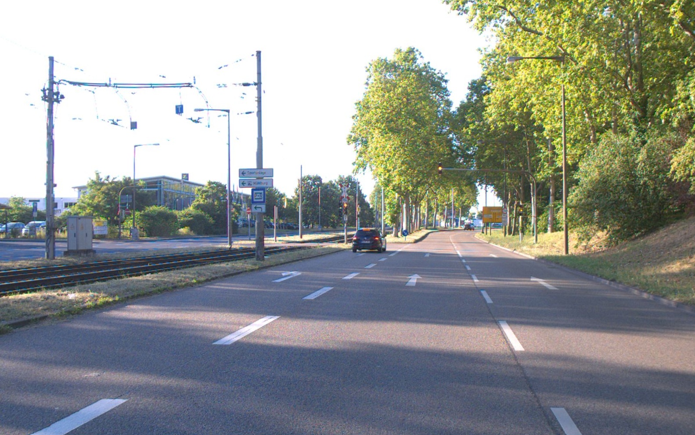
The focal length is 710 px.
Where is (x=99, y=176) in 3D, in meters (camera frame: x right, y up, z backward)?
(-28.00, 4.38, -79.49)

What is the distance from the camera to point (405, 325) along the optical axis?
11.1m

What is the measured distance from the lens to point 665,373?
7.61m

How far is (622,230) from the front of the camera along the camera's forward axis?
37278 millimetres

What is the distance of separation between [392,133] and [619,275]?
54003mm

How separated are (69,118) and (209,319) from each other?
832 inches

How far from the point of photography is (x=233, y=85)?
28.4 m

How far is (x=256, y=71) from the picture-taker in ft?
93.1

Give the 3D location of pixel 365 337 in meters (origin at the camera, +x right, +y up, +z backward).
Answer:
(0.25, -1.61, -9.97)

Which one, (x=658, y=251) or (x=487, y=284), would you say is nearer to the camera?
(x=487, y=284)

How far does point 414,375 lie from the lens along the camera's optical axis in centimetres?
731

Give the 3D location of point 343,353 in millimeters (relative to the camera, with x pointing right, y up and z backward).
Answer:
(-54, -1582, -8676)

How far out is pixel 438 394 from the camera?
649cm

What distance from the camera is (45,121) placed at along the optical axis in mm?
29233

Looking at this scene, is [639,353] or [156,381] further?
[639,353]

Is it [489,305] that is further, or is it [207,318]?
[489,305]

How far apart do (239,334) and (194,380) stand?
119 inches

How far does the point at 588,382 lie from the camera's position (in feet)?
23.3

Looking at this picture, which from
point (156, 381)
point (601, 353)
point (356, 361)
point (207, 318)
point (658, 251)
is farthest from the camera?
point (658, 251)

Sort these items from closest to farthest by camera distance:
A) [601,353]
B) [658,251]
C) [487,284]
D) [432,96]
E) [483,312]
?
[601,353] < [483,312] < [487,284] < [658,251] < [432,96]

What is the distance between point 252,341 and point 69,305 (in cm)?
448

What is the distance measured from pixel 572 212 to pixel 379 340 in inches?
1156

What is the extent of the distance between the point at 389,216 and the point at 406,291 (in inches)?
2457
